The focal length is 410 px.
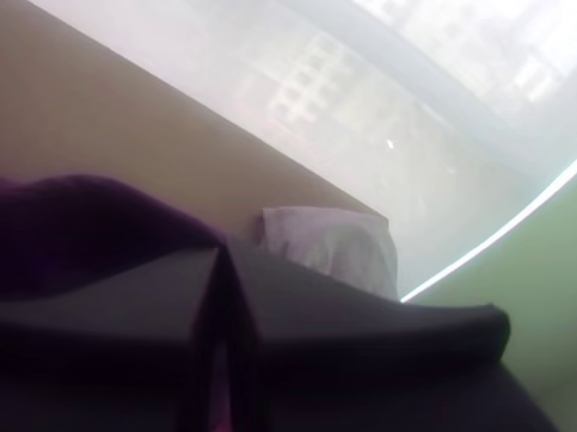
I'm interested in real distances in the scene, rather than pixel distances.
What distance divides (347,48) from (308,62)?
0.245ft

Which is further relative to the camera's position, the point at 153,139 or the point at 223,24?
the point at 223,24

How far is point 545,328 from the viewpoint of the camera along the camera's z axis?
1.010m

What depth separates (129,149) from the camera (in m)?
0.450

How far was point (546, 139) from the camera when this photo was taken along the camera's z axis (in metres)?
0.670

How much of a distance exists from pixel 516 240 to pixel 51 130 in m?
0.896

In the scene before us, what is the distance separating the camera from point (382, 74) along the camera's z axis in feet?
2.227

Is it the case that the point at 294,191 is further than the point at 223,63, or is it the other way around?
the point at 223,63

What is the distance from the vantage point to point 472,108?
67.5cm

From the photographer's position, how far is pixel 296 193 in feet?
1.884

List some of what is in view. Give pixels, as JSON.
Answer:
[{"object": "shirt", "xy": [8, 224]}]

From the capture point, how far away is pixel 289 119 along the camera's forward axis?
0.774m

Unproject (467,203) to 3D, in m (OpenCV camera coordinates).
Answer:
(0.378, -0.013, 0.808)

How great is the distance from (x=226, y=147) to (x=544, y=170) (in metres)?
0.628

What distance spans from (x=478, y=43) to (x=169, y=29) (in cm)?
56.1

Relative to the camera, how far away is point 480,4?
0.552 metres

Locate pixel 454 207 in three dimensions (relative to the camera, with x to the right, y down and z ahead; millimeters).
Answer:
(353, -7, 823)

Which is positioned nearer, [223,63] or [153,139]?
[153,139]
